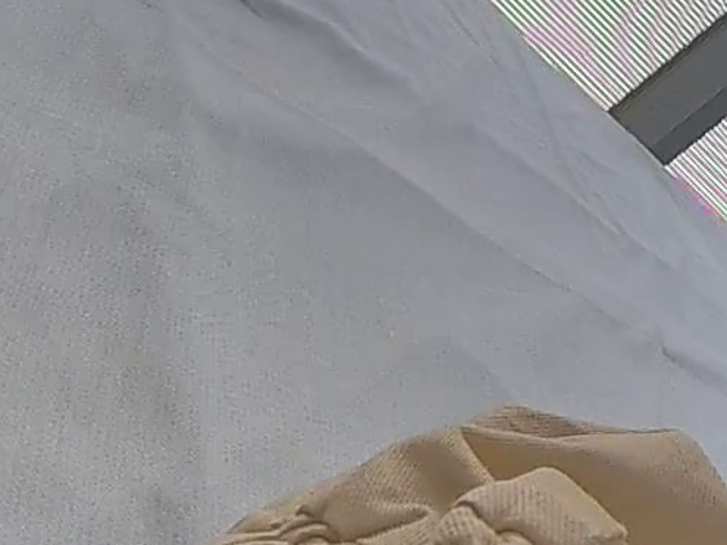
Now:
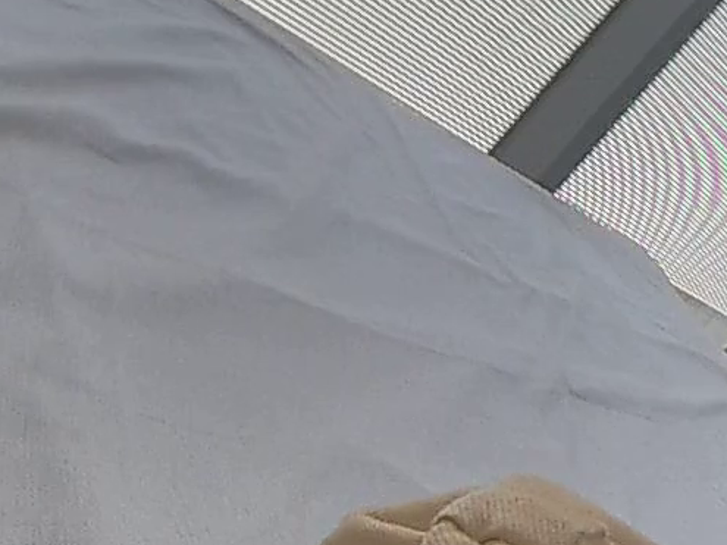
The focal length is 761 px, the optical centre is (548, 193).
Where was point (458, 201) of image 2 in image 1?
[576, 147]
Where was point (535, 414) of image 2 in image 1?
[629, 362]
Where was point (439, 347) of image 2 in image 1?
[546, 272]
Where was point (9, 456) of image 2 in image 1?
[105, 255]
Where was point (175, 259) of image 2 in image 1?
[304, 118]
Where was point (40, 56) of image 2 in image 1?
out of view
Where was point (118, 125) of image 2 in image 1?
out of view
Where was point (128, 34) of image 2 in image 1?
out of view
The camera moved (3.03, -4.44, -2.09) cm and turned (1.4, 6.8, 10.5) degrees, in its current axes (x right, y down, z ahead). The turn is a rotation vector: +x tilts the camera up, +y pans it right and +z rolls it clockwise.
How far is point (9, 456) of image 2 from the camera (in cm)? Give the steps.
Match in image 1: (105, 255)
Lens distortion: too large to triangulate
Depth ~ 25.7 cm
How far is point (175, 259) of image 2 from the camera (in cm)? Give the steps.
Match in image 1: (304, 118)
Lens distortion: too large to triangulate
Depth ~ 45.1 cm
